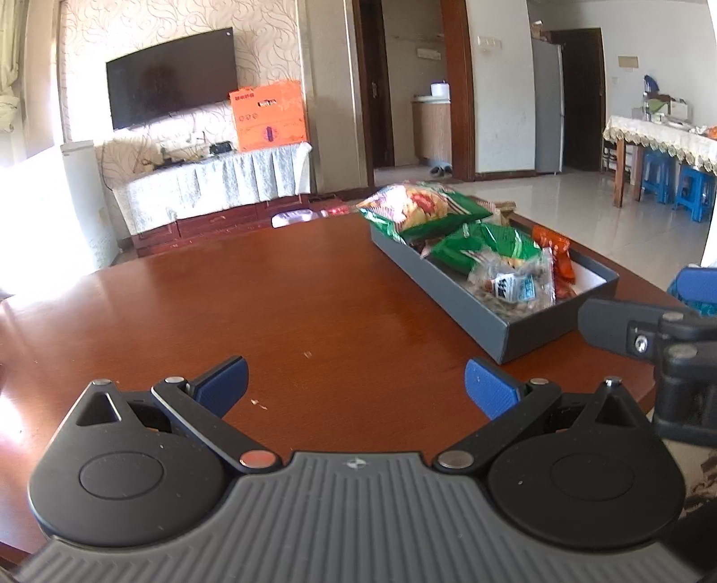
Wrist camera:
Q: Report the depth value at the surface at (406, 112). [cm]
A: 362.5 cm
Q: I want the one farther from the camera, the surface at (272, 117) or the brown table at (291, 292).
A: the surface at (272, 117)
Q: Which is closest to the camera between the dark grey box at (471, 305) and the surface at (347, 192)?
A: the dark grey box at (471, 305)
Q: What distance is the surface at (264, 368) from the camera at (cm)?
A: 27.9 cm
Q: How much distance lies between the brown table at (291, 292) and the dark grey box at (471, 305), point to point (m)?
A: 0.209 m
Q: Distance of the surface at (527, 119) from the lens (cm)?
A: 274.7 cm
